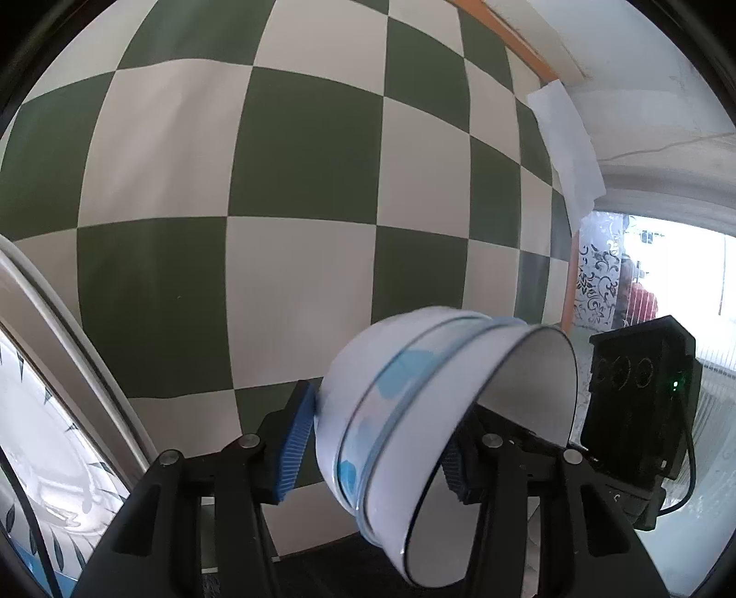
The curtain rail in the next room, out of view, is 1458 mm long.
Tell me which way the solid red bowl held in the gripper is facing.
The bowlware in the gripper isn't solid red; it is white with blue decoration.
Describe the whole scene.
A black gripper holds white, bowl-shaped crockery with blue decoration over a green and cream checkered surface. Part of a white dish with a dark leaf-like pattern shows at the left edge. Bright light comes in on the right, beside a small black device with a green light.
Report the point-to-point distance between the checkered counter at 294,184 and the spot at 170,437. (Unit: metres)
0.139
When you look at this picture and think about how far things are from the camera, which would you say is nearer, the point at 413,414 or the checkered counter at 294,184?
point at 413,414
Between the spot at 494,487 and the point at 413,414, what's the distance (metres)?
0.031
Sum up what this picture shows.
A black gripper is holding white and blue crockery above a green and cream checkered surface, with a patterned white dish to the left.
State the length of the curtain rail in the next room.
1458 mm
